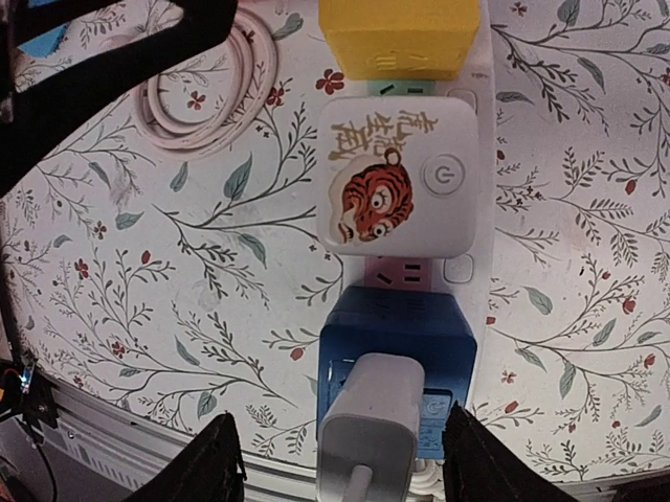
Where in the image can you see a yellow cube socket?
(398,31)

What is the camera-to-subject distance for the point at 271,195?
21.7 cm

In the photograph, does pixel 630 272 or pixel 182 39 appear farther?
pixel 630 272

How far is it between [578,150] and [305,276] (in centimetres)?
18.9

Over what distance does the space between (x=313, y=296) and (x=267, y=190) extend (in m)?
0.07

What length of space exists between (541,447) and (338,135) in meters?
0.26

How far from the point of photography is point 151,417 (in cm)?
26.8

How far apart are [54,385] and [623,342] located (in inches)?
21.14

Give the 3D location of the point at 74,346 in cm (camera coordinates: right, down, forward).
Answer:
(-25.6, 9.5, 27.5)

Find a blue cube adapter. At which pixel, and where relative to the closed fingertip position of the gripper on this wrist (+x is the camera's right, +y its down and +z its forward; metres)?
[398,335], offset (0.021, -0.021, 0.031)

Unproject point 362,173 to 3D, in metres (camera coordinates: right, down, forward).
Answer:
(0.009, -0.025, 0.118)

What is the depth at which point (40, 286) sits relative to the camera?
10.80 inches

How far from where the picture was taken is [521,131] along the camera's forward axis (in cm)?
18.4

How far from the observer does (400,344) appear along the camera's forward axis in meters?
0.12

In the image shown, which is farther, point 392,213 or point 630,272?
point 630,272

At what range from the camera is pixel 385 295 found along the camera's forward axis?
0.545 feet

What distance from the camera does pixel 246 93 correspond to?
210mm

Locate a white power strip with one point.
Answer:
(484, 126)

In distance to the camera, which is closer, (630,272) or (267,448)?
(630,272)

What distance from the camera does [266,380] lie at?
238 millimetres

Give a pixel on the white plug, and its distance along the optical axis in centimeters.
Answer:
(372, 418), 8.6 centimeters
